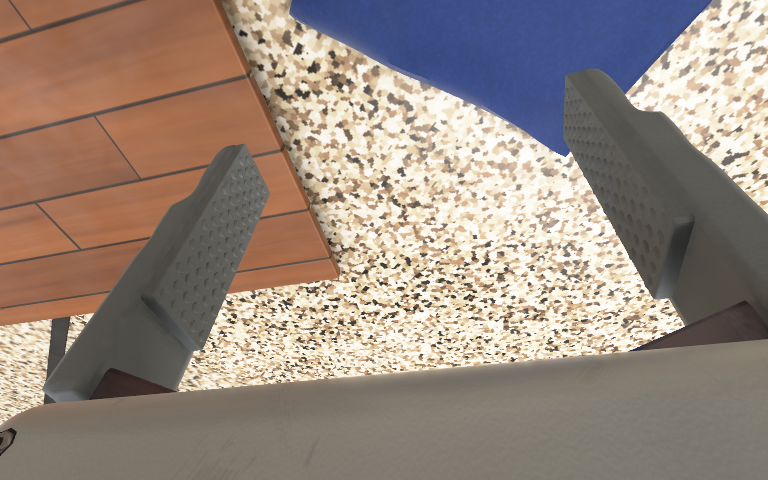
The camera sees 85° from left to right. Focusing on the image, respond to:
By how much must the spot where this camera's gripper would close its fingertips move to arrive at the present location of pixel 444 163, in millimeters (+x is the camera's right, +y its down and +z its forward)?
(37, -20, 154)

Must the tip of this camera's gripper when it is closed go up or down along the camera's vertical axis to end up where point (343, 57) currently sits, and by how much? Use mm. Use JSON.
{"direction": "up", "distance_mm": 75}

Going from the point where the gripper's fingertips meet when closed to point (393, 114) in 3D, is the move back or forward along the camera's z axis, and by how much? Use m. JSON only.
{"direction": "forward", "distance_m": 0.131}

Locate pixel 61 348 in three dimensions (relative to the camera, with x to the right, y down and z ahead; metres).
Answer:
(-0.363, 0.122, 0.473)

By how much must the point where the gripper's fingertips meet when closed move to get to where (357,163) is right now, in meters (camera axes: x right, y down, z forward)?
(-0.024, -0.021, 0.157)

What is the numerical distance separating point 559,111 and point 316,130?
0.512 ft

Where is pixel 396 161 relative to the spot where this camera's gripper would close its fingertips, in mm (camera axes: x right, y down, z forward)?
(3, -22, 154)

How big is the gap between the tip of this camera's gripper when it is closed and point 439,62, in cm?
12.5

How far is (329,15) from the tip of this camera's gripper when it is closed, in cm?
12.6

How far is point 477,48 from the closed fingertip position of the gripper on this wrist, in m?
0.132

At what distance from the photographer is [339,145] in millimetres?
290

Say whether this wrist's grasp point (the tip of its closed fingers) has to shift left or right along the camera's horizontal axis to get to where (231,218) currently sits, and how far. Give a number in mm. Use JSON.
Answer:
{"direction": "left", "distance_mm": 53}

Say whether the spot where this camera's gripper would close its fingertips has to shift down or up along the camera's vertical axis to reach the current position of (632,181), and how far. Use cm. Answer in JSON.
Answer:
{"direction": "down", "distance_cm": 2.1}

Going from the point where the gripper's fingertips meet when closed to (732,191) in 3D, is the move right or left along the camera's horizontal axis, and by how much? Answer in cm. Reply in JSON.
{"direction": "right", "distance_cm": 5.6}

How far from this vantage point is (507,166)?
29.6 centimetres

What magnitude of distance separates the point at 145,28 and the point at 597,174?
0.243 meters

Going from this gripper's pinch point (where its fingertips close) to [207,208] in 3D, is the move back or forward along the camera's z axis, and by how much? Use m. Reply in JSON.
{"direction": "back", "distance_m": 0.023}

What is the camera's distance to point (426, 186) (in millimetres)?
310

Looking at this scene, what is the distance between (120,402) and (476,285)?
344mm

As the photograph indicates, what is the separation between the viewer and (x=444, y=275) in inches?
14.67
